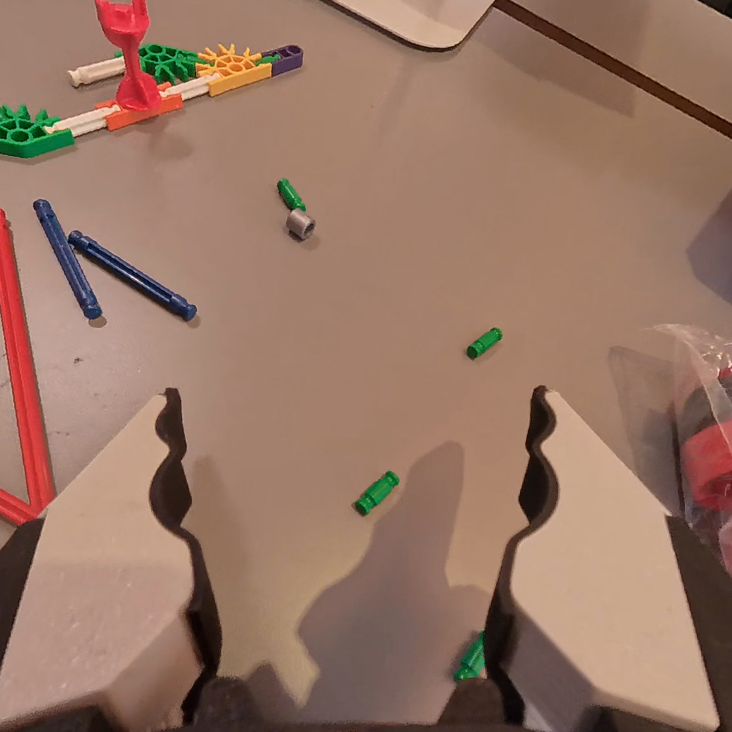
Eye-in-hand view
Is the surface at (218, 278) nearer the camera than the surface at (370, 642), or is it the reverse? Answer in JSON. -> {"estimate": "surface at (370, 642)"}
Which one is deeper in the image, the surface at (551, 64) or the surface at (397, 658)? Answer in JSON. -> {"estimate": "surface at (551, 64)"}
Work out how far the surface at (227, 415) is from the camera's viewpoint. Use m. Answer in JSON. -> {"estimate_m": 0.170}
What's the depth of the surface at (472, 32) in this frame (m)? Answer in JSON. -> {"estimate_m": 0.346}
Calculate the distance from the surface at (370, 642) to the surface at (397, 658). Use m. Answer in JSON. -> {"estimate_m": 0.009}
